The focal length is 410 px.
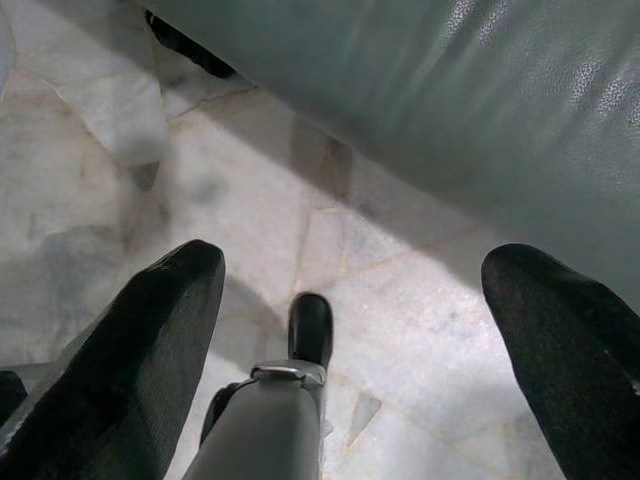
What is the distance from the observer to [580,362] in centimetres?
6.8

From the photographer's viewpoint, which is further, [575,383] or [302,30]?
[302,30]

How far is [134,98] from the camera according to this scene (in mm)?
690

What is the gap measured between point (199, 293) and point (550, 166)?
0.611 feet

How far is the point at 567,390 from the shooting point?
7.2 cm

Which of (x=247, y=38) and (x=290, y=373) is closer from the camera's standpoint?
(x=247, y=38)

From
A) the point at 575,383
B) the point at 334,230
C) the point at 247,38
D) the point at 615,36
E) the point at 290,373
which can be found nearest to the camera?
the point at 575,383

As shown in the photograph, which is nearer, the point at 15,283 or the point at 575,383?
the point at 575,383

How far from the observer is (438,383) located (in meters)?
0.64

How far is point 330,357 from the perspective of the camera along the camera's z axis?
0.62 meters

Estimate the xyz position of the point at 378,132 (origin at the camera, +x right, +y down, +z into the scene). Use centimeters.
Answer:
(3.3, -5.7, 23.5)

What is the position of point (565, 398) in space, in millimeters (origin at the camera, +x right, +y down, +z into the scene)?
(44, 30, 73)

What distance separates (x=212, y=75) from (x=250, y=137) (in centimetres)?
12.5

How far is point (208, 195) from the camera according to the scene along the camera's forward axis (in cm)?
67.5

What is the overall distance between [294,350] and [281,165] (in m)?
0.29

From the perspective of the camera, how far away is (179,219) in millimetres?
678

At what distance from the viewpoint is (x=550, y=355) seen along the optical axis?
0.252ft

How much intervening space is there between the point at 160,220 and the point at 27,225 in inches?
9.39

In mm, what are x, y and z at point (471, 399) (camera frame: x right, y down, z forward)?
(235, 264, 636)

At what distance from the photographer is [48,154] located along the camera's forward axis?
0.70 m

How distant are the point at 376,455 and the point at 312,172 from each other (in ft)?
1.53

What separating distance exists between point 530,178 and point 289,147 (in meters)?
0.50

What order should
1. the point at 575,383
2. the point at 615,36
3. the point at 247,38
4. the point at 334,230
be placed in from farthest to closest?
the point at 334,230
the point at 247,38
the point at 615,36
the point at 575,383
